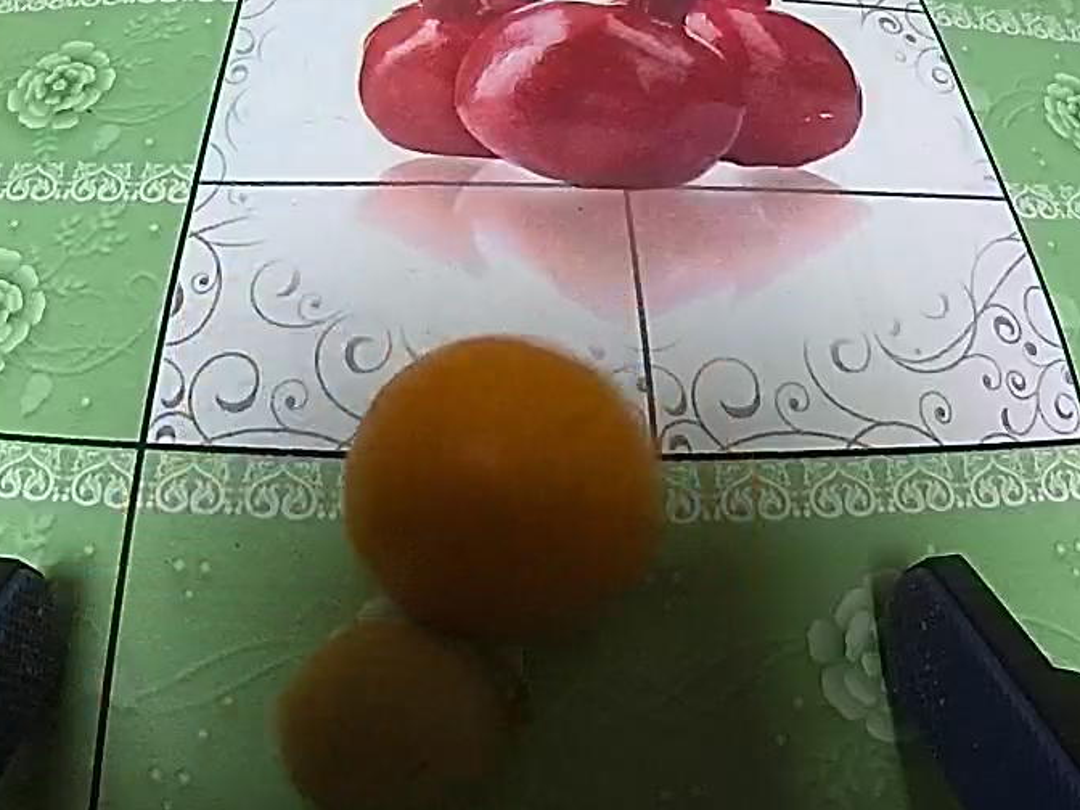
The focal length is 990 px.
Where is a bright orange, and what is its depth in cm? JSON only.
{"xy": [502, 471], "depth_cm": 9.5}
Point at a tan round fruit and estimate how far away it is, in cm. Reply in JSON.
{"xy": [394, 719], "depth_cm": 9.6}
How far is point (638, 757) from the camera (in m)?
0.10
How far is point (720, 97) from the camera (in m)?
0.16
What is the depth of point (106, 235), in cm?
14.7
